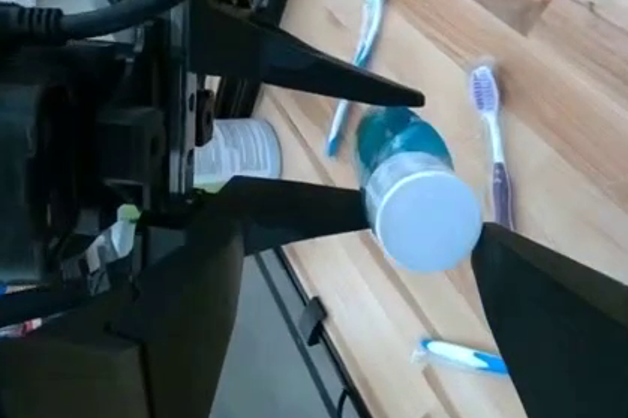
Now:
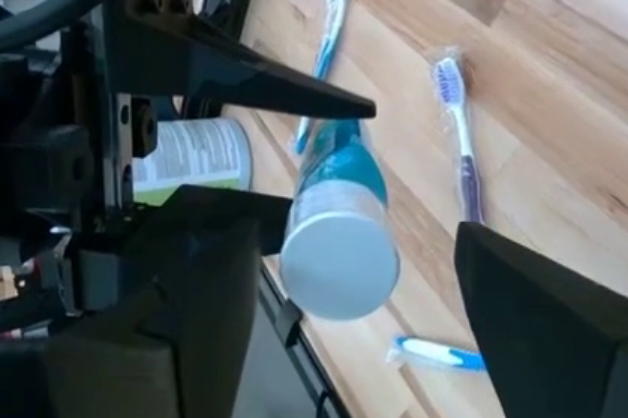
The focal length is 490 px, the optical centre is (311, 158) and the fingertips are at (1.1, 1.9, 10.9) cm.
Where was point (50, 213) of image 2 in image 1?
[128, 185]
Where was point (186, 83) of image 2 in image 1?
[257, 66]
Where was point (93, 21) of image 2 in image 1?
[171, 15]
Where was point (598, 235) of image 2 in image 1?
out of view
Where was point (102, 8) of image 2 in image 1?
out of view
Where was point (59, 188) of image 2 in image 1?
[139, 160]
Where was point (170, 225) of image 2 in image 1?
[228, 208]
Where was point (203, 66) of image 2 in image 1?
[271, 52]
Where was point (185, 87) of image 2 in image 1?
[256, 70]
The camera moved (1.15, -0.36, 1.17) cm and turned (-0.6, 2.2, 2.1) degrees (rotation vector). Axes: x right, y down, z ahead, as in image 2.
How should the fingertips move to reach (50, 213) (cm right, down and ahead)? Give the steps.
Same point in image 1: (128, 185)
Lens distortion: small
With the camera's turn undone = (128, 185) rotated by (0.6, -2.2, -2.1) degrees = (107, 187)
Disparity in x = 107 - 50 = 57 px
Pixels from centre = 107 - 311 = -204 px
Depth = (focal length * move right - pixels from centre * move ahead) / disparity = (490 * 1.15 - (-204) * 1.17) / 57 = (563.5 - (-238.68)) / 57 = 802.18 / 57 = 14.1 cm
Right of the camera = (x - centre x) * depth / focal length = (50 - 311) * 14.1 / 490 = -7.5 cm
Down from the camera = (y - centre y) * depth / focal length = (213 - 158) * 14.1 / 490 = 1.6 cm
From the fingertips = (right, down, depth) - fingertips = (-7.5, 1.6, 14.1) - (1.1, 1.9, 10.9) = (-8.6, -0.3, 3.2) cm
Would closing now pinch that exact spot? no
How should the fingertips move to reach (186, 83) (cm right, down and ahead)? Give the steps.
Same point in image 1: (257, 66)
Lens distortion: small
With the camera's turn undone = (257, 66) rotated by (0.6, -2.2, -2.1) degrees = (234, 63)
Disparity in x = 234 - 186 = 48 px
Pixels from centre = 234 - 311 = -77 px
Depth = (focal length * move right - pixels from centre * move ahead) / disparity = (490 * 1.15 - (-77) * 1.17) / 48 = (563.5 - (-90.09)) / 48 = 653.59 / 48 = 13.6 cm
Right of the camera = (x - centre x) * depth / focal length = (186 - 311) * 13.6 / 490 = -3.5 cm
Down from the camera = (y - centre y) * depth / focal length = (83 - 158) * 13.6 / 490 = -2.1 cm
From the fingertips = (right, down, depth) - fingertips = (-3.5, -2.1, 13.6) - (1.1, 1.9, 10.9) = (-4.6, -4.0, 2.7) cm
Would closing now pinch that exact spot? no
